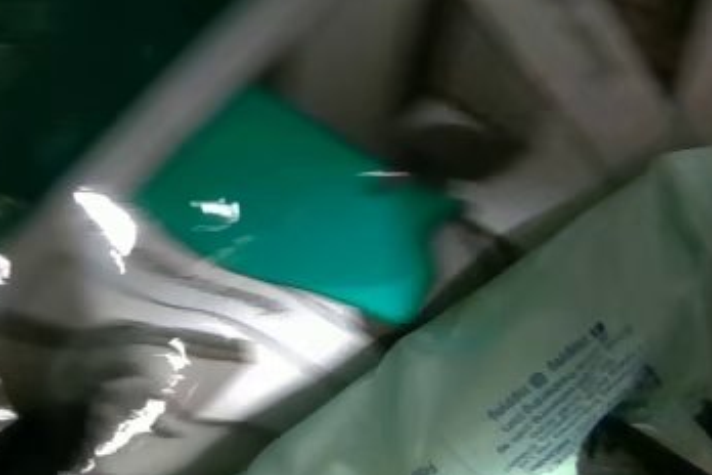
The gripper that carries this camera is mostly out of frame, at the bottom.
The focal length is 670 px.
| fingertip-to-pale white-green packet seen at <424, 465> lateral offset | 15 millimetres right |
